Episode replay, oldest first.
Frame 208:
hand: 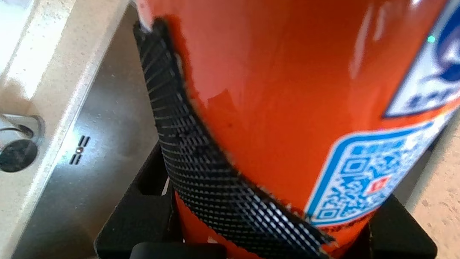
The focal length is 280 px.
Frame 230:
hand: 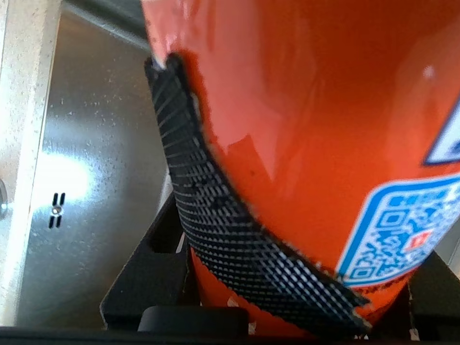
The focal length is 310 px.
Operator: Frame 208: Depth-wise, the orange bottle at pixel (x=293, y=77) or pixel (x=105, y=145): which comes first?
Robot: orange bottle at pixel (x=293, y=77)
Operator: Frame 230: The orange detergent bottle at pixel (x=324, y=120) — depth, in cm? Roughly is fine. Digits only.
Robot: 5
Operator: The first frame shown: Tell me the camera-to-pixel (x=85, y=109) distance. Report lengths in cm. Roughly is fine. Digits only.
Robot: 40
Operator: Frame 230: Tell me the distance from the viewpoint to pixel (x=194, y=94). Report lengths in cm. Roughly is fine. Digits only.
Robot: 5
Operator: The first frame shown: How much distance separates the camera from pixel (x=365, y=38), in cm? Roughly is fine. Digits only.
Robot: 4
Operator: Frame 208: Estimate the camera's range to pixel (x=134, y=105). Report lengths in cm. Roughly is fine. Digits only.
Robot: 46
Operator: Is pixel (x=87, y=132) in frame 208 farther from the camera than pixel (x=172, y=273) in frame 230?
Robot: Yes.
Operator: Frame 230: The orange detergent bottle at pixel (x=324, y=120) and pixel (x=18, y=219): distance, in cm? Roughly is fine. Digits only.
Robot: 42
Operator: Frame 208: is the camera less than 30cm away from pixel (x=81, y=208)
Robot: No.
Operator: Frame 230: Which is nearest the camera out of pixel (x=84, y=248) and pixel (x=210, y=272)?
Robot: pixel (x=210, y=272)
